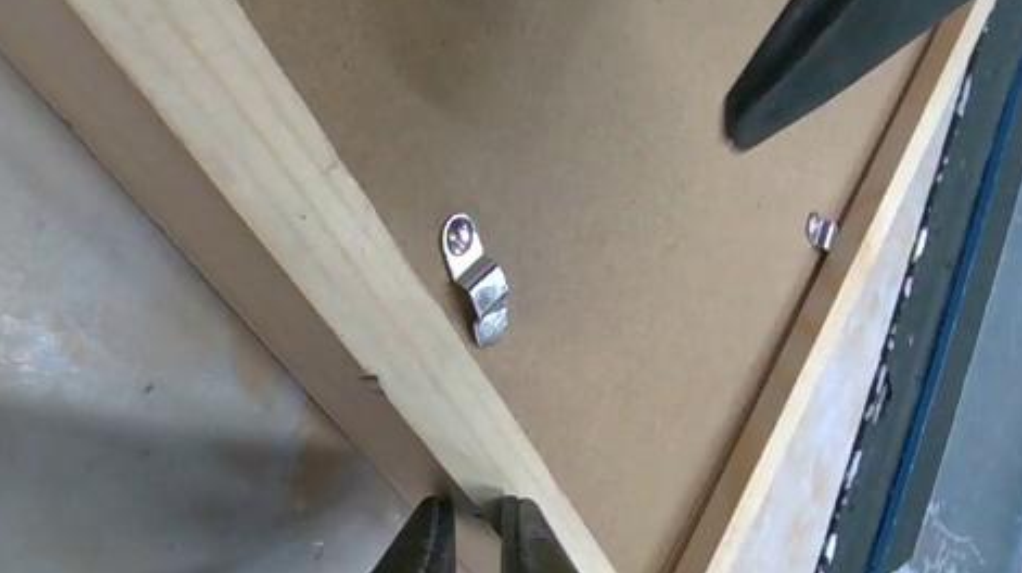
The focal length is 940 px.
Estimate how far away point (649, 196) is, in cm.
18.9
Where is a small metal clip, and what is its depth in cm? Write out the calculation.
Position in the image: (478, 274)
Edge pixels: (454, 216), (502, 338)
Size in pixels = √((502 − 454)² + (338 − 216)²) = 131 px
True size ≈ 2.3 cm
Distance = focal length × true size ÷ size in pixels = 940 × 2.3 ÷ 131 = 16.5 cm
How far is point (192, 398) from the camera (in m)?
0.124
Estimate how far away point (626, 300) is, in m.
0.189
